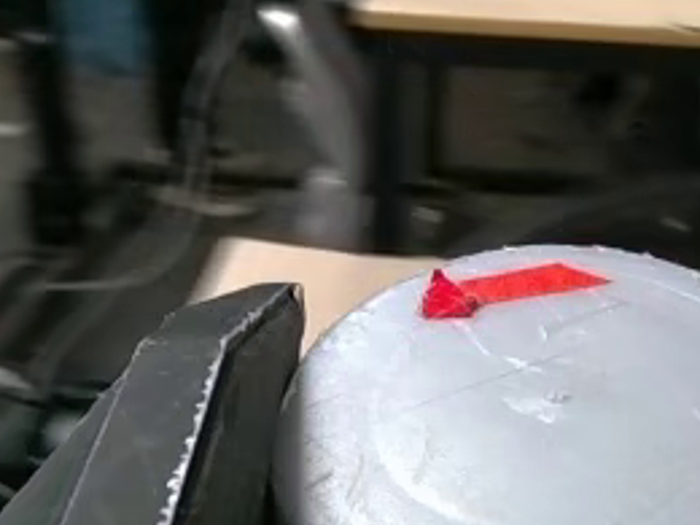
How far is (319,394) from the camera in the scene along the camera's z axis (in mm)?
91

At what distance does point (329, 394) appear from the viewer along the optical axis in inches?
3.59

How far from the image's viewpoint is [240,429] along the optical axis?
0.08 metres

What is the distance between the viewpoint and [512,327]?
0.317 feet

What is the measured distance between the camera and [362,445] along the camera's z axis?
0.280 ft

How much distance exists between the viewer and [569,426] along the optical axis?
85 mm

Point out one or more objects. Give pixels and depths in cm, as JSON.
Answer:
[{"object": "lid", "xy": [564, 483], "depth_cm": 8.0}]

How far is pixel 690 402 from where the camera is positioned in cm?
8.6

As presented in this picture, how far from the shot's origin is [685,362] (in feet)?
0.30
